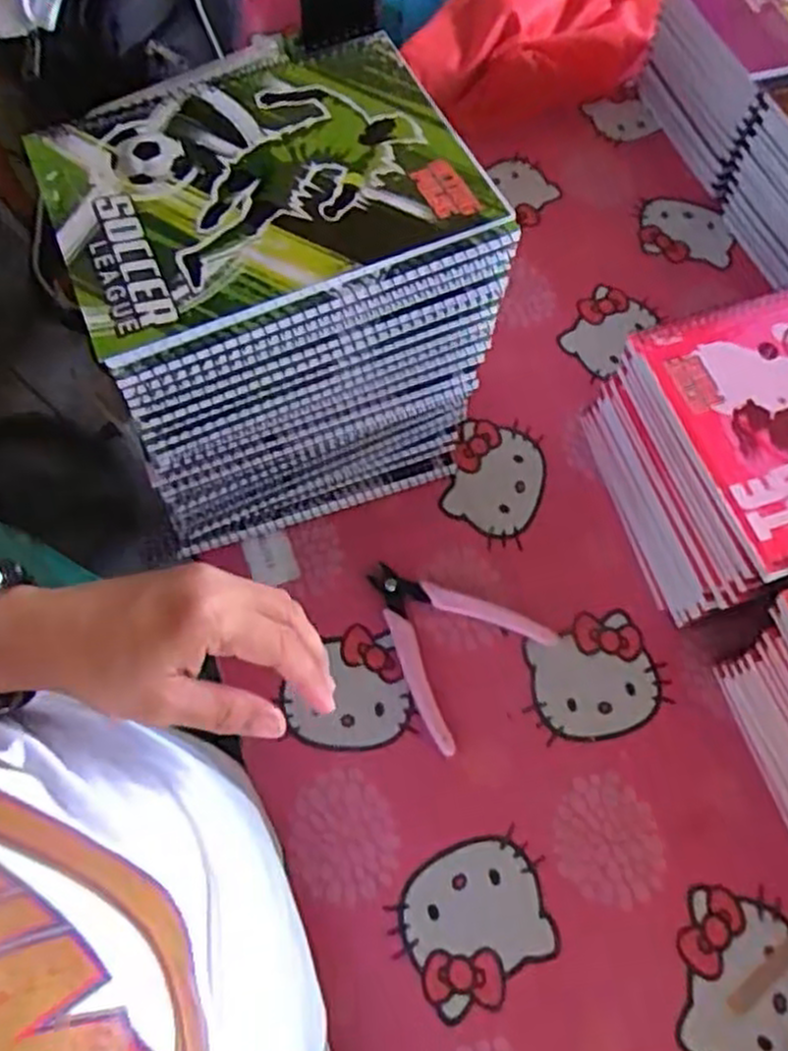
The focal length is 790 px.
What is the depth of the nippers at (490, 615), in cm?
50.5
